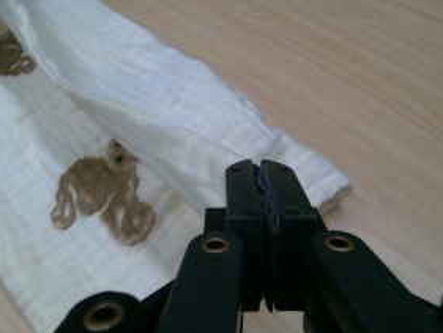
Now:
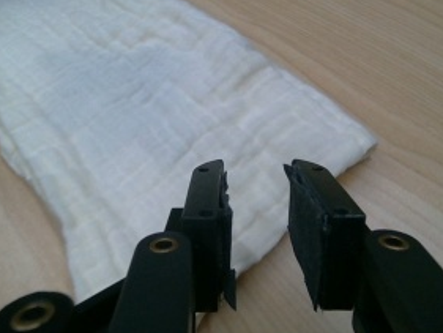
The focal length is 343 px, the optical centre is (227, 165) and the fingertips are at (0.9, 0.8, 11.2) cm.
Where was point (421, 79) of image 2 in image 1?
[361, 151]
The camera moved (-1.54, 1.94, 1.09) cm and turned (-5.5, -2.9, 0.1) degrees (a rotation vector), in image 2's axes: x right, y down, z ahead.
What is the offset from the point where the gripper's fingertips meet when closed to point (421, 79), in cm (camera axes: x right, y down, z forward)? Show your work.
Same point in image 1: (361, 151)
Lens distortion: small
Without the rotation = (361, 151) rotated by (5.5, 2.9, -0.1) degrees = (383, 117)
Parallax in x = 383 − 421 = -38 px
Pixels from centre = 383 − 227 = 156 px
Depth = (focal length × move right − pixels from centre × move ahead) ÷ parallax = (343 × (-1.54) − 156 × 1.09) ÷ (-38) = (-528.22 − 170.04) ÷ (-38) = -698.26 ÷ (-38) = 18.4 cm
Right of the camera = (x − centre x) × depth ÷ focal length = (421 − 227) × 18.4 ÷ 343 = 10.4 cm
Down from the camera = (y − centre y) × depth ÷ focal length = (79 − 165) × 18.4 ÷ 343 = -4.6 cm
Offset = (right, down, depth) − fingertips = (10.4, -4.6, 18.4) − (0.9, 0.8, 11.2) = (9.5, -5.4, 7.2) cm
Between the fingers? no
